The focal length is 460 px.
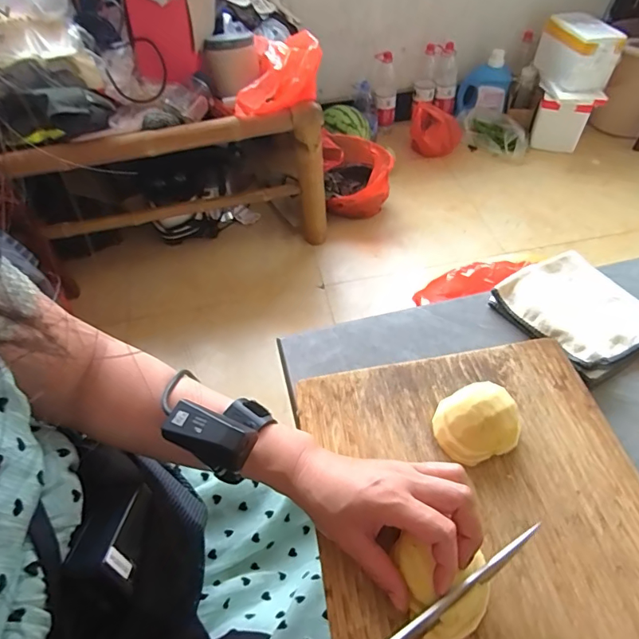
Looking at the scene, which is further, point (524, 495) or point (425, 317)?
point (425, 317)

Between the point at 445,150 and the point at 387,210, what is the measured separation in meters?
0.363

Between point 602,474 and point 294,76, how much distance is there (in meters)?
1.040

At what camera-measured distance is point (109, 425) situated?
39.0 cm

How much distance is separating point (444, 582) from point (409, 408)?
16.0 cm

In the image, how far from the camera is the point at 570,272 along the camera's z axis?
54.6cm

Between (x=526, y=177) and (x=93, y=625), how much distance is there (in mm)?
1724

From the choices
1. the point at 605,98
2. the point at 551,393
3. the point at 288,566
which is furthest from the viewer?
the point at 605,98

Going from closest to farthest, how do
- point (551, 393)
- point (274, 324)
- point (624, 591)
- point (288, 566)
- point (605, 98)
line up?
1. point (624, 591)
2. point (551, 393)
3. point (288, 566)
4. point (274, 324)
5. point (605, 98)

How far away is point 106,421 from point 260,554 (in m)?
0.244

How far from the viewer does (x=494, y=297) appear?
535mm

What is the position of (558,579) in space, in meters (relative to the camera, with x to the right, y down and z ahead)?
(0.179, 0.195, 0.348)

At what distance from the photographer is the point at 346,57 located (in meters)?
1.644

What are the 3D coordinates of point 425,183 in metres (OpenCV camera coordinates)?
(0.392, -0.504, 1.696)

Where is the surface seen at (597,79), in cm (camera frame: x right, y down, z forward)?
(93.2, -80.6, 152.8)

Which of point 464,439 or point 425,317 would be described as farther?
point 425,317

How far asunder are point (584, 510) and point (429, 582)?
0.496 ft

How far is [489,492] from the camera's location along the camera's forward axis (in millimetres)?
388

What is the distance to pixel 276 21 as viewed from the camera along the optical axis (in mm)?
1388

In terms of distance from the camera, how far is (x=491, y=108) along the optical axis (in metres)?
1.715

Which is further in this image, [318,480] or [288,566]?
[288,566]

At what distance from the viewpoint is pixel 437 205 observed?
5.260 feet

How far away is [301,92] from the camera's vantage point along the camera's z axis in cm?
110.7
